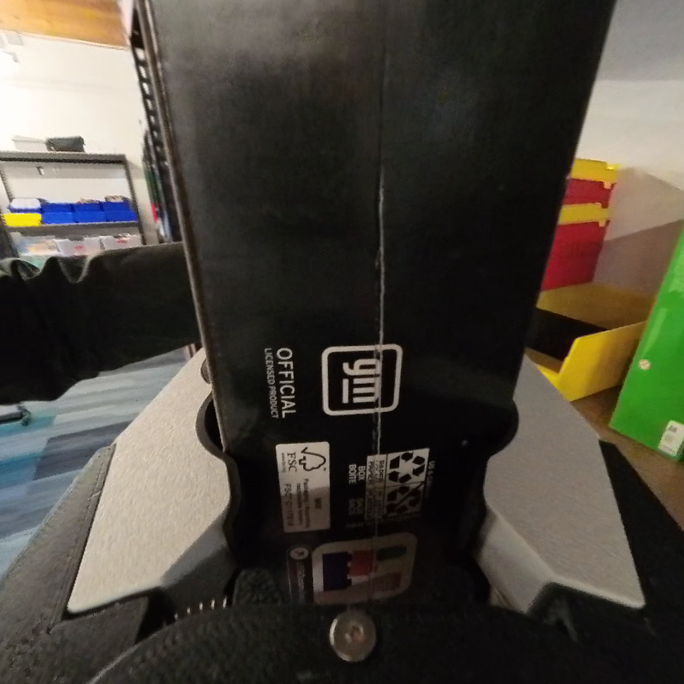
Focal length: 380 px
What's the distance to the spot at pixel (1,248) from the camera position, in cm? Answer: 413.3cm
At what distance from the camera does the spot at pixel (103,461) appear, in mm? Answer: 82mm
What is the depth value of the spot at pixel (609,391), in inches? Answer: 20.5in
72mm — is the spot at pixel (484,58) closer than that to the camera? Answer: Yep
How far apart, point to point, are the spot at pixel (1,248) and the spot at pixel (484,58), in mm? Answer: 5399mm
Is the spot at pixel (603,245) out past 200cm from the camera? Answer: Nope
